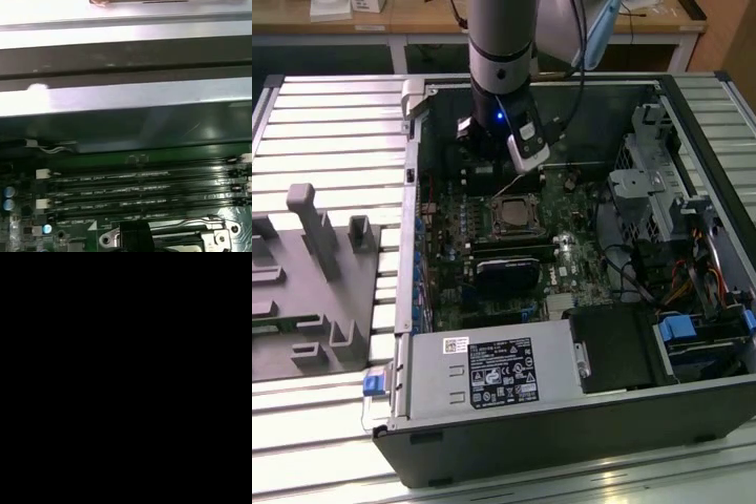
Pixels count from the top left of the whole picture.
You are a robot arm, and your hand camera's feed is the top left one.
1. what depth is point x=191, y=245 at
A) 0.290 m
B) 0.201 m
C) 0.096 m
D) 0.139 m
B)
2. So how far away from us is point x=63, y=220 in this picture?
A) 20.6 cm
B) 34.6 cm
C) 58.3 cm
A)
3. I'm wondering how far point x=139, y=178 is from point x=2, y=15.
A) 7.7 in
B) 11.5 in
A)
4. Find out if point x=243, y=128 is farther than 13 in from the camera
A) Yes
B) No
B)
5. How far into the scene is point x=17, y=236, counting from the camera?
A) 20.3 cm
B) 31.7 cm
A)
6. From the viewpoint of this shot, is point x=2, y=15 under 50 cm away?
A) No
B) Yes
B)
